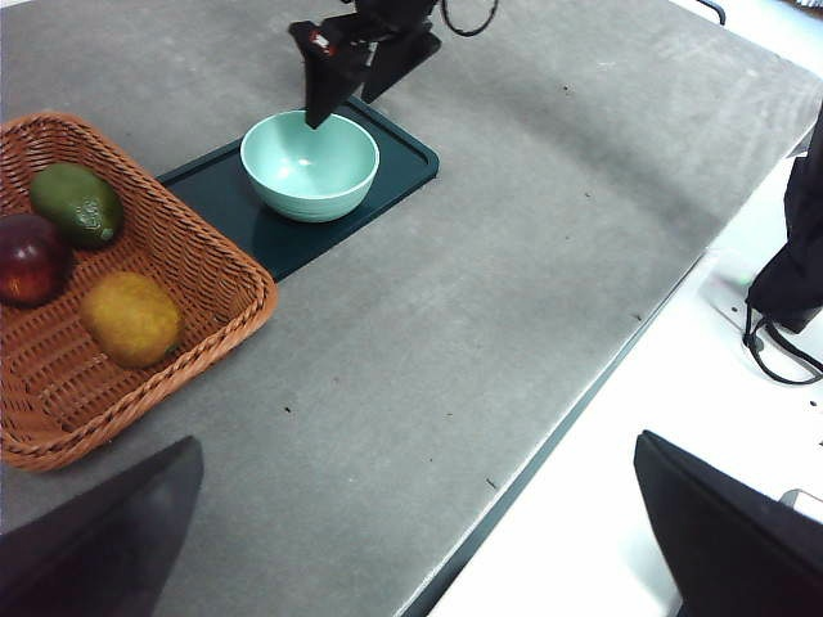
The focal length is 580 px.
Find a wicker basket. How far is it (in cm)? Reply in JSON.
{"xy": [180, 237], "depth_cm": 45.4}
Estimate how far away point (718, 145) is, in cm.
71.2
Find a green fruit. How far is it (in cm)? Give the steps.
Pixel: (79, 202)
Endpoints: (42, 169), (115, 237)
Apparent size = √((115 − 42)² + (237 − 169)²) = 100 px
Actual size ≈ 7.6 cm
Depth = focal length × actual size / apparent size = 580 × 7.6 / 100 = 44.1 cm
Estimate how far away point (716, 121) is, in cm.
74.3
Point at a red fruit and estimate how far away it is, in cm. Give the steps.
Pixel: (27, 259)
Endpoints: (36, 215), (36, 306)
Apparent size = 306 − 215 = 91 px
Actual size ≈ 6.6 cm
Depth = focal length × actual size / apparent size = 580 × 6.6 / 91 = 42.1 cm
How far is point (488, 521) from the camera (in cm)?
40.8
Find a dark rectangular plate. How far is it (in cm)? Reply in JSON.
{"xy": [400, 162], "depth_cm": 61.2}
